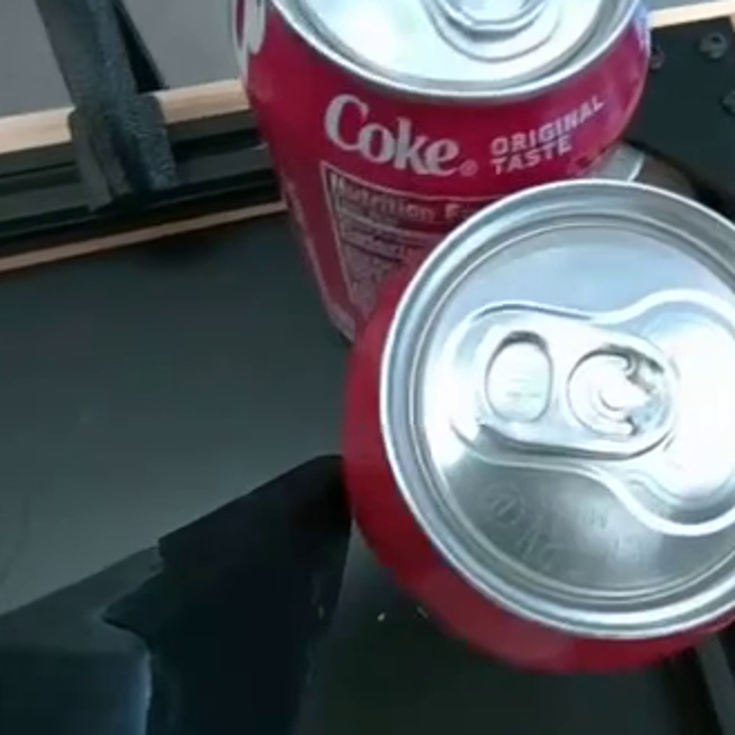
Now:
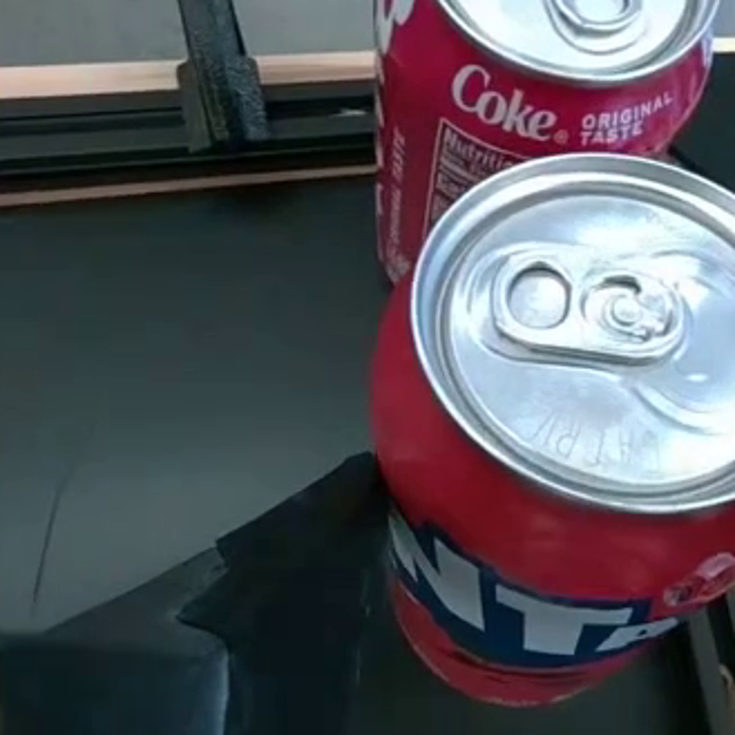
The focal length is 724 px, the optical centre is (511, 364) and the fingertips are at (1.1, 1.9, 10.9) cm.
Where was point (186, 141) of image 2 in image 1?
[86, 199]
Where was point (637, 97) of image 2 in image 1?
[558, 107]
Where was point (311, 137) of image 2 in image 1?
[226, 178]
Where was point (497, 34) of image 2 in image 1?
[369, 54]
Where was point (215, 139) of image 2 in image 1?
[116, 193]
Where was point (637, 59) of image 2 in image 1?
[553, 59]
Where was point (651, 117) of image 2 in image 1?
[579, 128]
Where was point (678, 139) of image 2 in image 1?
[629, 134]
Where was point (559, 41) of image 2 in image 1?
[450, 51]
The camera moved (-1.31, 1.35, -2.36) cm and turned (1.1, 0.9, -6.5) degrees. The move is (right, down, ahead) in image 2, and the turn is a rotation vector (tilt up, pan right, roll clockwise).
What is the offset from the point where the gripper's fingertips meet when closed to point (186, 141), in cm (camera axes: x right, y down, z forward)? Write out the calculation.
In image 1: (86, 199)
Lens distortion: small
With the camera's turn undone = (86, 199) rotated by (-1.1, -0.9, 6.5) degrees = (94, 164)
Disparity in x = 94 - 186 = -92 px
Pixels from centre = 94 - 511 = -417 px
Depth = (focal length × move right - pixels from centre × move ahead) / disparity = (724 × (-1.31) - (-417) × (-2.36)) / (-92) = (-948.44 - 984.12) / (-92) = -1932.56 / (-92) = 21.0 cm
Right of the camera = (x - centre x) × depth / focal length = (186 - 511) × 21.0 / 724 = -9.4 cm
Down from the camera = (y - centre y) × depth / focal length = (141 - 364) × 21.0 / 724 = -6.5 cm
From the fingertips = (right, down, depth) - fingertips = (-9.4, -6.5, 21.0) - (1.1, 1.9, 10.9) = (-10.5, -8.4, 10.1) cm
Would closing now pinch that exact spot? no
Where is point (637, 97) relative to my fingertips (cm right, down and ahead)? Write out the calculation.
In image 1: (558, 107)
Lens distortion: small
With the camera's turn undone = (558, 107) rotated by (-1.1, -0.9, 6.5) degrees = (574, 129)
Disparity in x = 574 - 637 = -63 px
Pixels from centre = 574 - 511 = 63 px
Depth = (focal length × move right - pixels from centre × move ahead) / disparity = (724 × (-1.31) - 63 × (-2.36)) / (-63) = (-948.44 - (-148.68)) / (-63) = -799.76 / (-63) = 12.7 cm
Right of the camera = (x - centre x) × depth / focal length = (637 - 511) × 12.7 / 724 = 2.2 cm
Down from the camera = (y - centre y) × depth / focal length = (97 - 364) × 12.7 / 724 = -4.7 cm
From the fingertips = (right, down, depth) - fingertips = (2.2, -4.7, 12.7) - (1.1, 1.9, 10.9) = (1.1, -6.6, 1.8) cm
Would closing now pinch that exact spot? no
